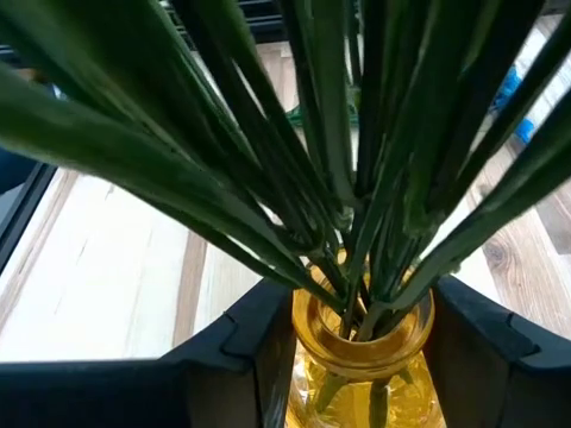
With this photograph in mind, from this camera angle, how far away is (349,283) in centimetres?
7.9

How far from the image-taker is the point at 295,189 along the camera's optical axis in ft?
0.214

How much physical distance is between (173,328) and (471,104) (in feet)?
0.660

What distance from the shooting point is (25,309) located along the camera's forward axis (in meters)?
0.234

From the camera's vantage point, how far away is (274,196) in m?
0.065

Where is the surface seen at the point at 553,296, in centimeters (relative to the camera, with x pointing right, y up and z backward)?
(14.3, -4.4, -19.0)

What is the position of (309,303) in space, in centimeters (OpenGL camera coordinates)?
(0.6, -2.1, -9.0)

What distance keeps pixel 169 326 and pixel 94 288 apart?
5.6 centimetres

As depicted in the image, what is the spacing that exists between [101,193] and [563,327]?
295 mm

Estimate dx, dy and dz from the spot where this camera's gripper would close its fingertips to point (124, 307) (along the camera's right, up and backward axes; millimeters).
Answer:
(-111, -34, -118)

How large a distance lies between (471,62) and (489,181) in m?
0.223

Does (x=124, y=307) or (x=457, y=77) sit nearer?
(x=457, y=77)

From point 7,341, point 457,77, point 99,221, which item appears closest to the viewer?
point 457,77

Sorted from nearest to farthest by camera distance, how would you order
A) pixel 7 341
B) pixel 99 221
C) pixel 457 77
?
pixel 457 77
pixel 7 341
pixel 99 221

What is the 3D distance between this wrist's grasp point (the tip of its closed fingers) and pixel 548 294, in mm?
149

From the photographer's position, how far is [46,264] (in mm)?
251

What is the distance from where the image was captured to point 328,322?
0.092 metres

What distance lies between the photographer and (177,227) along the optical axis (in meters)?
0.252

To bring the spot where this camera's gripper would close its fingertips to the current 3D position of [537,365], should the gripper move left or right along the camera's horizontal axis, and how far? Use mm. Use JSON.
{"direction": "right", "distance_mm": 17}

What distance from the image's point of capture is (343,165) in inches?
2.42

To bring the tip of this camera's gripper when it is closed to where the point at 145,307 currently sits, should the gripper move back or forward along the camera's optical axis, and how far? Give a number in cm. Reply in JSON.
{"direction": "forward", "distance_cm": 11.6}

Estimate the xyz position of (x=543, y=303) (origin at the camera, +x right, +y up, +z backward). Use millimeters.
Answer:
(136, -47, -189)

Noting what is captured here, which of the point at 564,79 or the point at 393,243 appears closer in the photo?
the point at 393,243

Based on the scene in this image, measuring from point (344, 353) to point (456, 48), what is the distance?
66 millimetres

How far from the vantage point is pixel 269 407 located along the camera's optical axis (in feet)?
0.249

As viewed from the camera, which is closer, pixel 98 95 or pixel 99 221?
pixel 98 95

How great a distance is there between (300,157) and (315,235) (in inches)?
0.63
